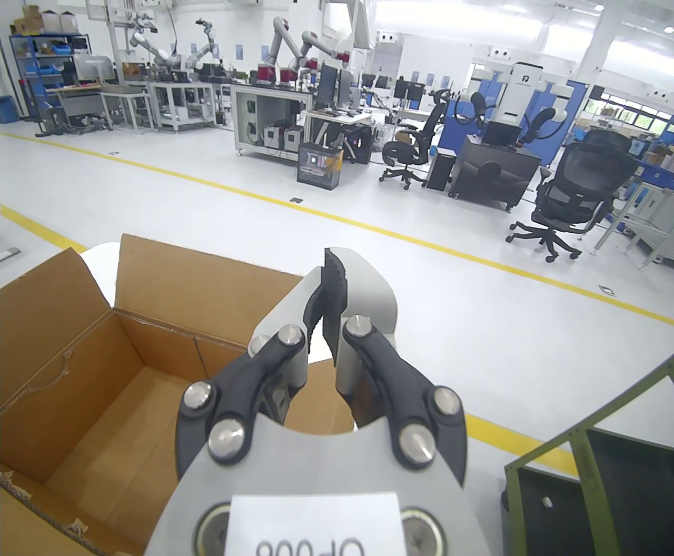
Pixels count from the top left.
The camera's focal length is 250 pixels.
### How much distance separates the camera from the point at (x=210, y=274), in centimeters? Roughly is fine. Write numbers in words.
thirty-six centimetres

### Guess how far the point at (x=395, y=84) is from the lens. (Unit: centimeters) Roughly is fine. Write numbers in words.
four hundred forty-one centimetres

### Given the point at (x=218, y=169) and the point at (x=163, y=473), return the one farther from the camera.
the point at (x=218, y=169)

### Of the point at (x=492, y=192) and the point at (x=433, y=357), which is a longer way from the camera?
the point at (x=492, y=192)

